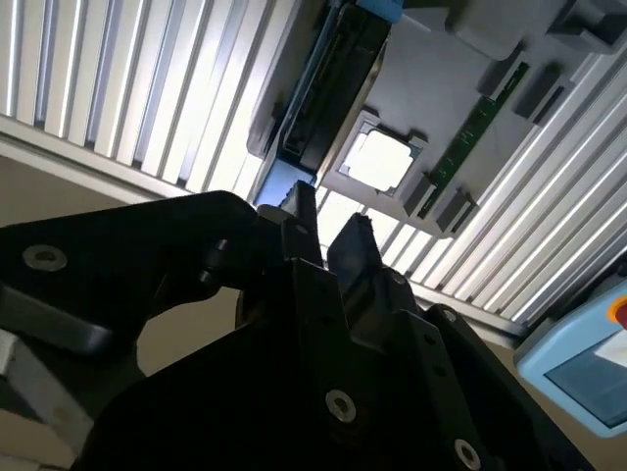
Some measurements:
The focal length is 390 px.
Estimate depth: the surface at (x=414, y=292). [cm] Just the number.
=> 40.9
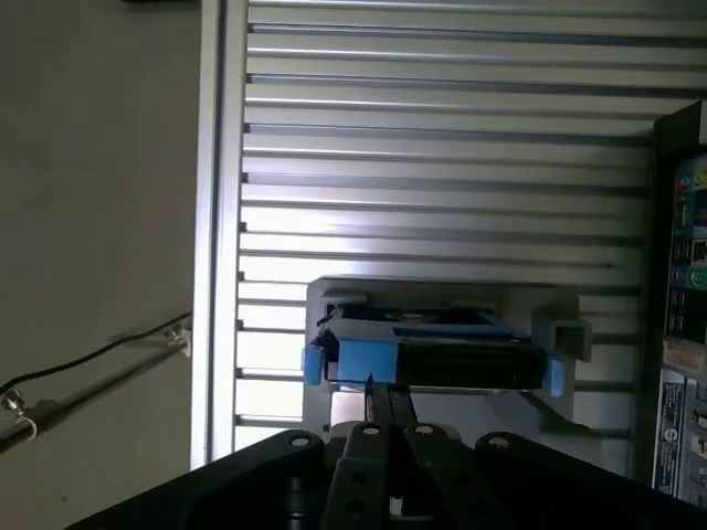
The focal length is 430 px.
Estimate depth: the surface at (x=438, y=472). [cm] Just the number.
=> 8.8
